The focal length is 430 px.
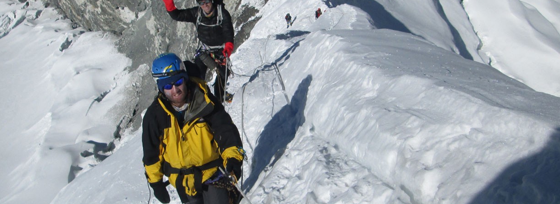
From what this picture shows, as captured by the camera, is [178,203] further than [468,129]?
Yes

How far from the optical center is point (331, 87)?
4296mm

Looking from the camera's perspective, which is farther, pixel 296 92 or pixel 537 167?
pixel 296 92

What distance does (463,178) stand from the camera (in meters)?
2.24

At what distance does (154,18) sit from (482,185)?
18761 millimetres

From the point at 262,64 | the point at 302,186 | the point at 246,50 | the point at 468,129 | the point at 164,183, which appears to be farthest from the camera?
the point at 246,50

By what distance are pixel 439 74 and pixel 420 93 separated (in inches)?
16.5

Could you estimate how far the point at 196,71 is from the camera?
477cm

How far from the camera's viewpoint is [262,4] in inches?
536

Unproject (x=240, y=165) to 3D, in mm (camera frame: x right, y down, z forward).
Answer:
(-311, 497, 3357)

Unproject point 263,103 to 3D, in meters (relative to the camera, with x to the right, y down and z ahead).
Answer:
(-0.22, 0.01, 5.37)

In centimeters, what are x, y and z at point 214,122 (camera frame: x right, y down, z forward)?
(-52, 16, 339)

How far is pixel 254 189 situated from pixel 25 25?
90.5 ft

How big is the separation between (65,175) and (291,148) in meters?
11.9

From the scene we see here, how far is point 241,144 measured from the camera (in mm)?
3396

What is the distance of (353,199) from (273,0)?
1059cm

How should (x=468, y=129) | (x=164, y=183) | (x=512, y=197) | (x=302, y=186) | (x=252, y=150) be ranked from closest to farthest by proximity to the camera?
(x=512, y=197) < (x=468, y=129) < (x=302, y=186) < (x=164, y=183) < (x=252, y=150)

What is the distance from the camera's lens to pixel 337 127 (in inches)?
144

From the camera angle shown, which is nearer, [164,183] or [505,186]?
[505,186]

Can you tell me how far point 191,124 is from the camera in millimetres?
3355

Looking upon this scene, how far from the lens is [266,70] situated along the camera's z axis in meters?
6.38

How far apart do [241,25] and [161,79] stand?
9.98 metres

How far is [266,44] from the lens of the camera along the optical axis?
7.75 metres
